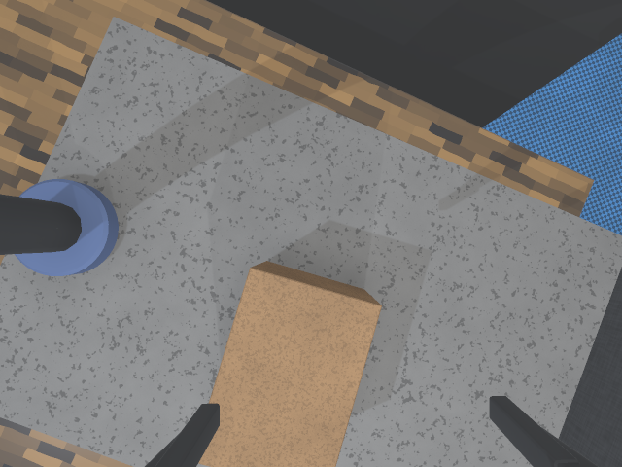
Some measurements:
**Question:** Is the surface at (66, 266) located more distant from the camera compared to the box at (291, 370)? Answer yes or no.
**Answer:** Yes.

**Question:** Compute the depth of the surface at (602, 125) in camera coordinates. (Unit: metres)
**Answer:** ~1.033m.

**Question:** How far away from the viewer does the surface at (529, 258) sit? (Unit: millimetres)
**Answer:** ~363mm.

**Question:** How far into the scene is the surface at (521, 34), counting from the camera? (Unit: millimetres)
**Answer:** ~522mm.

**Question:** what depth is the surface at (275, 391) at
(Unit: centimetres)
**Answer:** ~26.5cm.

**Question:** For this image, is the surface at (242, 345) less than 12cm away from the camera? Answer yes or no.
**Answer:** No.

